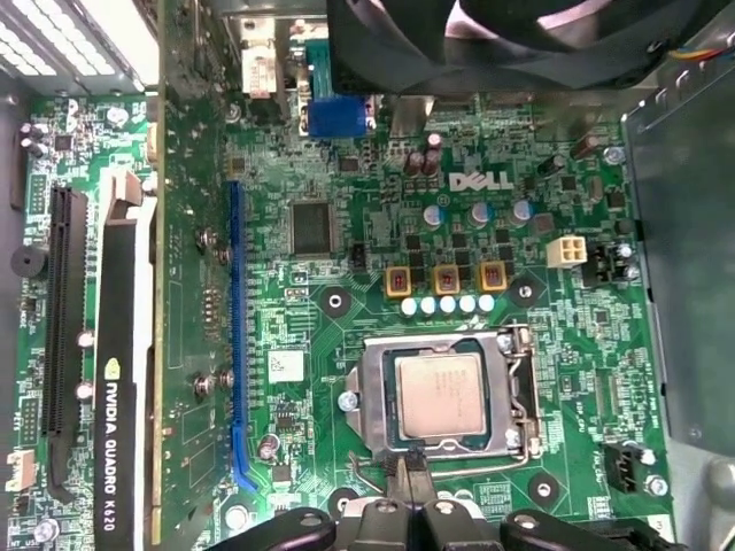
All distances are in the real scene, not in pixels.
[request] How much distance lies between pixel (x=337, y=109) and pixel (x=244, y=121), point to point? Roughly is fine.
[reply] I'd say 4 centimeters.
[request] Find the cpu and give the pixel.
[reply] (x=439, y=394)
[request] Need to know how much deeper pixel (x=472, y=202) is than pixel (x=214, y=372). Roughly is fine.
[reply] Roughly 5 centimeters.
[request] So is the black graphics card @ (x=121, y=367) further from the camera than 18 centimeters, would you say? Answer yes or no.
[reply] no
